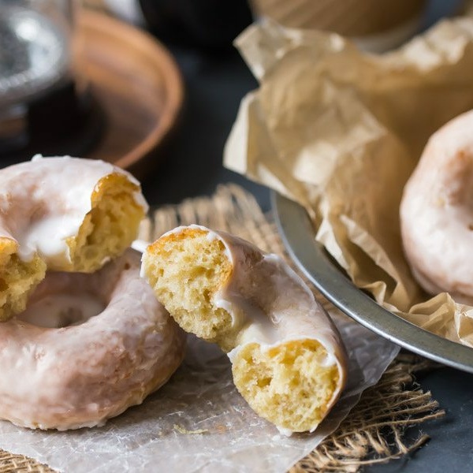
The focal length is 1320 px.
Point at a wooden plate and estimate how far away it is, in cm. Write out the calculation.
Location: (128, 88)
Edges: (106, 14), (148, 167)
Span in pixels = √((148 − 106)² + (167 − 14)²) = 159 px
Actual span ≈ 8.5 cm
Distance = focal length × actual span / span in pixels = 1320 × 8.5 / 159 = 70.6 cm
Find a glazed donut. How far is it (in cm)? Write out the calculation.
Location: (251, 322)
Edges: (168, 233), (332, 405)
Span in pixels = √((332 − 168)² + (405 − 233)²) = 238 px
Actual span ≈ 7.8 cm
Distance = focal length × actual span / span in pixels = 1320 × 7.8 / 238 = 43.3 cm
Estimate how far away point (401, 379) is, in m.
0.459
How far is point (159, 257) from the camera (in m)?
0.438
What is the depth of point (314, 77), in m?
0.558
